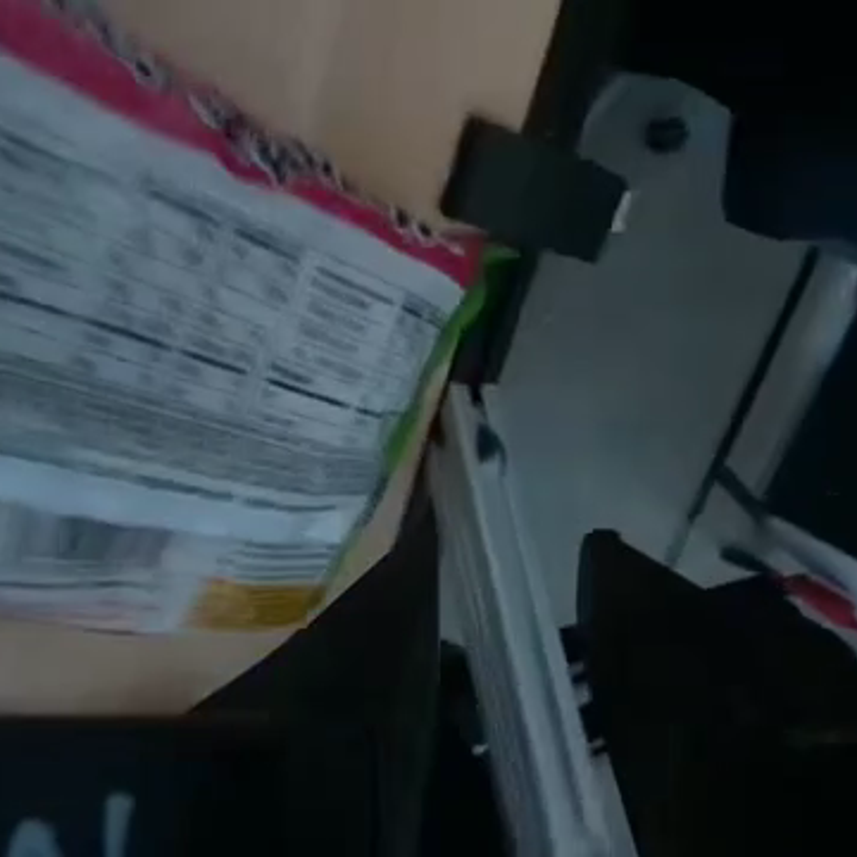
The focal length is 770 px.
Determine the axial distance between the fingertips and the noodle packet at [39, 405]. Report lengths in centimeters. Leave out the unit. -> 3.5
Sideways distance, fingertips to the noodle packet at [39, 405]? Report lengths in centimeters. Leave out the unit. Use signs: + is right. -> -8.4
